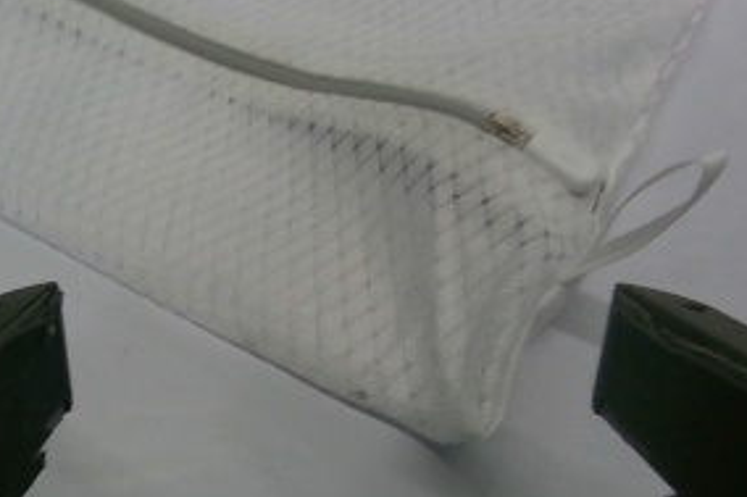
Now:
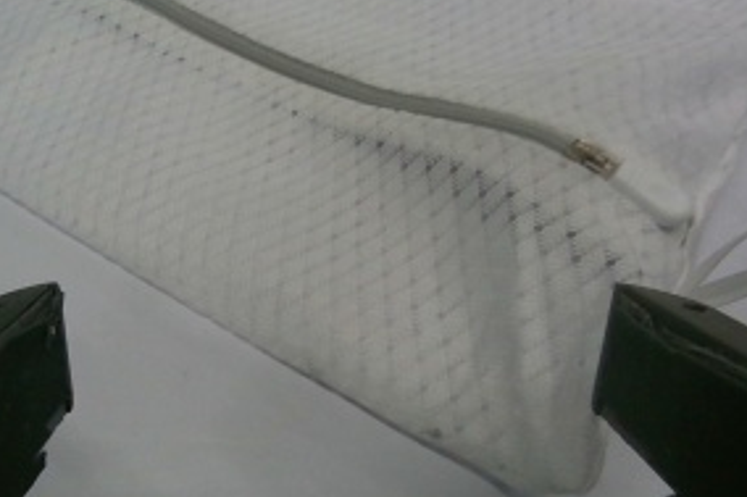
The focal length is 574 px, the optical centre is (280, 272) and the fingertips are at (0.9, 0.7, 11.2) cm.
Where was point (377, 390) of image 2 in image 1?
[307, 357]
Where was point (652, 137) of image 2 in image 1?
[567, 109]
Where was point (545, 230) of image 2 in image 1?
[462, 198]
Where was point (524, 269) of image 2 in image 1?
[442, 235]
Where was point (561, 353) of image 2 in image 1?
[474, 310]
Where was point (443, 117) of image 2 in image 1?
[369, 97]
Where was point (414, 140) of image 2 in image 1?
[343, 121]
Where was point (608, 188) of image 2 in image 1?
[522, 157]
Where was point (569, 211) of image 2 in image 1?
[484, 180]
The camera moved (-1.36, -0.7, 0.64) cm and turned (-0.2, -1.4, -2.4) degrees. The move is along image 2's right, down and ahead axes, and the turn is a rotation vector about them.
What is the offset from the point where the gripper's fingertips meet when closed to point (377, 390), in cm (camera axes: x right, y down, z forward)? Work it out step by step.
Match in image 1: (307, 357)
Lens distortion: small
Without the rotation = (307, 357) rotated by (0.2, 1.4, 2.4) degrees = (318, 356)
Shift in x = 318 − 377 = -59 px
Pixels from centre = 318 − 280 = 38 px
Depth = (focal length × move right − pixels from centre × move ahead) ÷ shift = (574 × (-1.36) − 38 × 0.64) ÷ (-59) = (-780.64 − 24.32) ÷ (-59) = -804.96 ÷ (-59) = 13.6 cm
Right of the camera = (x − centre x) × depth ÷ focal length = (377 − 280) × 13.6 ÷ 574 = 2.3 cm
Down from the camera = (y − centre y) × depth ÷ focal length = (390 − 272) × 13.6 ÷ 574 = 2.8 cm
Offset = (right, down, depth) − fingertips = (2.3, 2.8, 13.6) − (0.9, 0.7, 11.2) = (1.4, 2.1, 2.4) cm
Between the fingers? no
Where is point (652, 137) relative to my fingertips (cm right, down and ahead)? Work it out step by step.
Match in image 1: (567, 109)
Lens distortion: small
Without the rotation = (567, 109) rotated by (0.2, 1.4, 2.4) degrees = (592, 117)
Shift in x = 592 − 652 = -60 px
Pixels from centre = 592 − 280 = 312 px
Depth = (focal length × move right − pixels from centre × move ahead) ÷ shift = (574 × (-1.36) − 312 × 0.64) ÷ (-60) = (-780.64 − 199.68) ÷ (-60) = -980.32 ÷ (-60) = 16.3 cm
Right of the camera ≈ 10.7 cm
Down from the camera ≈ -3.9 cm
Offset = (right, down, depth) − fingertips = (10.7, -3.9, 16.3) − (0.9, 0.7, 11.2) = (9.8, -4.6, 5.1) cm
Between the fingers? no
